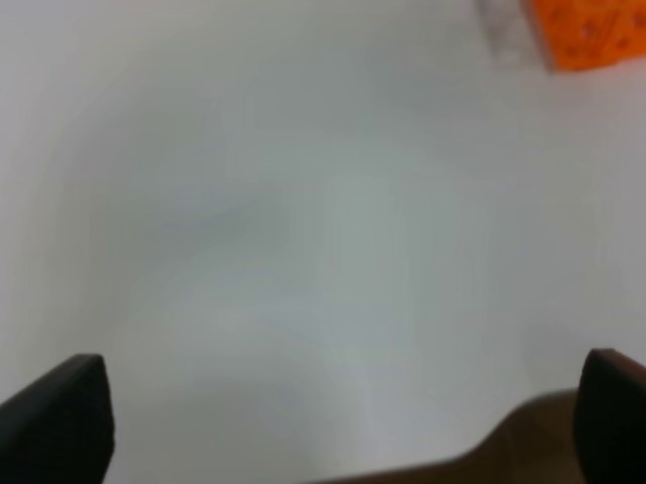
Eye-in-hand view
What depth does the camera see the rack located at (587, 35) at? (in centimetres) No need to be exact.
45 centimetres.
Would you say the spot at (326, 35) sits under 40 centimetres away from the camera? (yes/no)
No.
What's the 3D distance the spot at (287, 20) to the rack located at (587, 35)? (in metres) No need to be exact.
0.23 metres.
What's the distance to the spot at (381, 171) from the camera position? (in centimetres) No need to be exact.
42 centimetres.
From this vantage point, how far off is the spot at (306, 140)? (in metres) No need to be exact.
0.43 metres.
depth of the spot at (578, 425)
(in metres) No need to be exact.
0.12 metres.
